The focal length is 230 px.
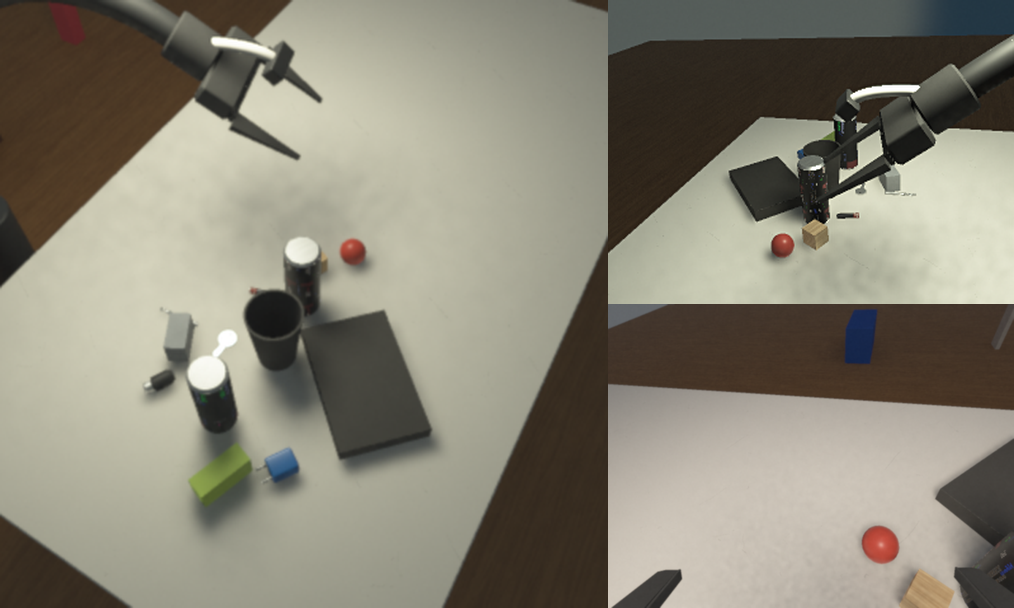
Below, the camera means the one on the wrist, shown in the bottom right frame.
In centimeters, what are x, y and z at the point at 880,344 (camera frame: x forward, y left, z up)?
(239.8, -71.1, 114.0)

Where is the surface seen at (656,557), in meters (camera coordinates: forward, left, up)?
(0.307, 0.203, -0.133)

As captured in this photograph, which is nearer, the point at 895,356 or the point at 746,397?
the point at 746,397

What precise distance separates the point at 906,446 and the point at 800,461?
189 mm

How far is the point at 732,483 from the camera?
38.5 centimetres

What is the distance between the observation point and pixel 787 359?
2.32 metres

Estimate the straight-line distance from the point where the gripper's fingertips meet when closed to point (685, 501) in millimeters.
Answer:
341

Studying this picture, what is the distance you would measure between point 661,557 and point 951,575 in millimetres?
356

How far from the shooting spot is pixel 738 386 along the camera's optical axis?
2.02 m

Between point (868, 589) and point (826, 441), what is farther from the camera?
point (826, 441)

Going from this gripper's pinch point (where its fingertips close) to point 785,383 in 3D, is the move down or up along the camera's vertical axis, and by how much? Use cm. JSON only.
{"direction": "up", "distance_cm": 66.1}

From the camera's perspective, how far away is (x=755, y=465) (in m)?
0.41

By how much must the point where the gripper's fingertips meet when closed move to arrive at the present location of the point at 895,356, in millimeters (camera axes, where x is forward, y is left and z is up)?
(2079, -783, 966)

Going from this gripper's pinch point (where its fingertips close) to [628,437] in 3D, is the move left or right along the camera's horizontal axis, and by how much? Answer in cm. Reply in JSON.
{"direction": "left", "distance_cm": 39.2}

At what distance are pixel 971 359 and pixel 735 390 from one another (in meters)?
2.04

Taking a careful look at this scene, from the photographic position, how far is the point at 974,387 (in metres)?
1.71

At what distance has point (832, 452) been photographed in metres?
0.42

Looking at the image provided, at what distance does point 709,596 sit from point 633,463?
31.2cm

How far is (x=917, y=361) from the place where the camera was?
207.1 cm

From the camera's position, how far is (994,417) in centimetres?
45.0

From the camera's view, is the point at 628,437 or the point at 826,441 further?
the point at 628,437

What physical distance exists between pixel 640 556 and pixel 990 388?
6.993 ft

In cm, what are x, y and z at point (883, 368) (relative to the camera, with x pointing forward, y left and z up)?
(202.2, -62.7, 75.3)

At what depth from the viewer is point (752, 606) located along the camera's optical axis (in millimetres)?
258

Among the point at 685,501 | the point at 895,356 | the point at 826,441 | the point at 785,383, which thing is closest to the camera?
the point at 685,501

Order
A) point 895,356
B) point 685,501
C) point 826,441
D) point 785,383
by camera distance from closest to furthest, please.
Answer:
point 685,501, point 826,441, point 785,383, point 895,356

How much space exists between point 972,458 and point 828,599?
1.027 feet
